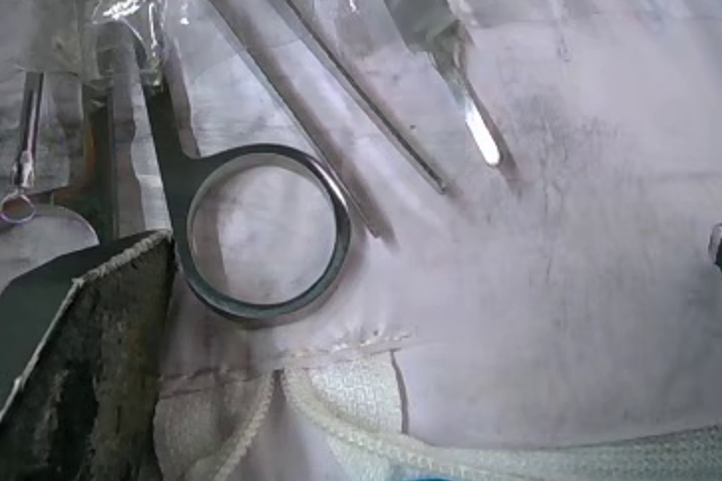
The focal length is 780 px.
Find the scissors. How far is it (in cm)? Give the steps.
Position in the image: (191, 179)
Edge pixels: (168, 203), (328, 171)
Apparent size = sqrt((328 - 168)**2 + (203 - 171)**2) = 163 px
Real size ~ 2.0 cm
Depth = focal length * real size / apparent size = 780 * 2.0 / 163 = 9.6 cm
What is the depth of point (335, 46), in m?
0.110
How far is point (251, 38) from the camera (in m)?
0.111
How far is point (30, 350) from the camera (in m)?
0.064
